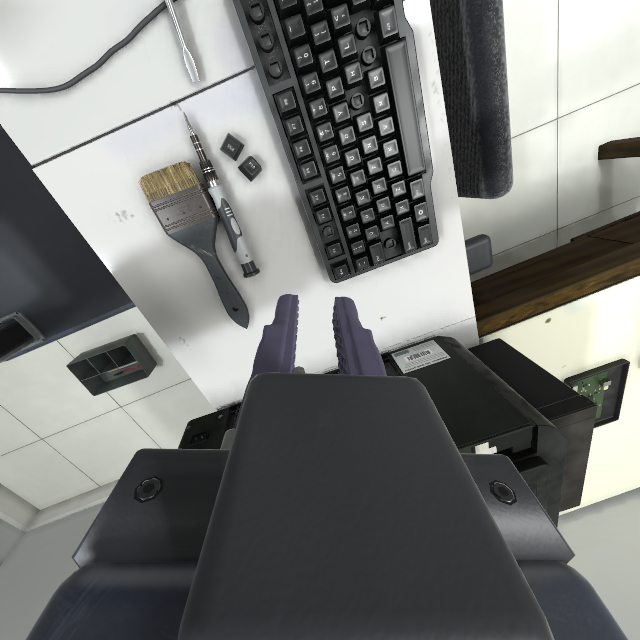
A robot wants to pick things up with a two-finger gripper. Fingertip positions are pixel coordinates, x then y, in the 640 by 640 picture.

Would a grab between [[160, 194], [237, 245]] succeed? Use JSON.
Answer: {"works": false, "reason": "too_narrow"}

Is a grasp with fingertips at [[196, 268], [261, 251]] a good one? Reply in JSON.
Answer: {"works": true}

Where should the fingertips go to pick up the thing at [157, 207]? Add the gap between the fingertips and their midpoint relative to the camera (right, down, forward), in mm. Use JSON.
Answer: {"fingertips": [[171, 247], [244, 213]], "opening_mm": 88, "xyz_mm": [-122, -97, 310]}

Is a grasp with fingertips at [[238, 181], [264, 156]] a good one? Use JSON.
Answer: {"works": true}

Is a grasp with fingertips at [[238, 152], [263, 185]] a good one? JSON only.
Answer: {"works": false, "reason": "blocked"}

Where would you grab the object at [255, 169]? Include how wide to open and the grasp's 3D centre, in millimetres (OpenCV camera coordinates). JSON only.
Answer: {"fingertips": [[237, 183], [265, 152]], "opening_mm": 41, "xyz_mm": [-70, -154, 291]}

